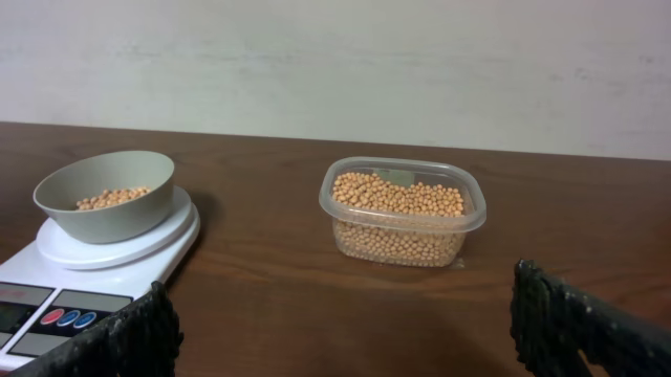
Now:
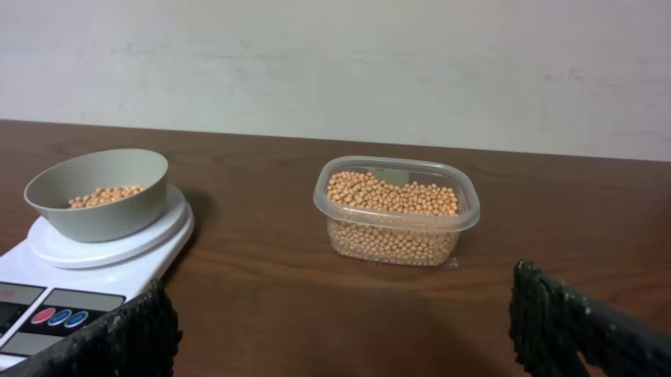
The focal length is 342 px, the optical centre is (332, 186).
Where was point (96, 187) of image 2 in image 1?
[104, 189]
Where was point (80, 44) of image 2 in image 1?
[86, 47]
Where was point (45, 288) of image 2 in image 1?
[54, 289]
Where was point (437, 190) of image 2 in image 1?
[443, 190]
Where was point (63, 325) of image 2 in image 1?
[72, 325]
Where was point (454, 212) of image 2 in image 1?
[460, 212]
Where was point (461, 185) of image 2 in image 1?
[467, 186]
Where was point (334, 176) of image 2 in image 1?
[340, 177]
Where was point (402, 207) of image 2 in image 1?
[407, 208]
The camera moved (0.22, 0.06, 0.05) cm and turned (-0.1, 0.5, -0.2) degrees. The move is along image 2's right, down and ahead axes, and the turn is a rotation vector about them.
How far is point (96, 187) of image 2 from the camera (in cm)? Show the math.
In image 1: (104, 189)
Lens distortion: small
With the camera's turn undone = (104, 189) rotated by (0.1, -0.5, 0.2) degrees = (100, 188)
Parallax in x = 100 - 96 = 4 px, too small to triangulate
Depth ≈ 37.4 cm
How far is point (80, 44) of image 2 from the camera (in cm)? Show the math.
In image 1: (86, 47)
Lens distortion: small
With the camera's turn undone = (86, 47) rotated by (0.1, -0.5, 0.2) degrees = (82, 45)
Parallax in x = 82 - 80 = 2 px, too small to triangulate
Depth ≈ 59.5 cm
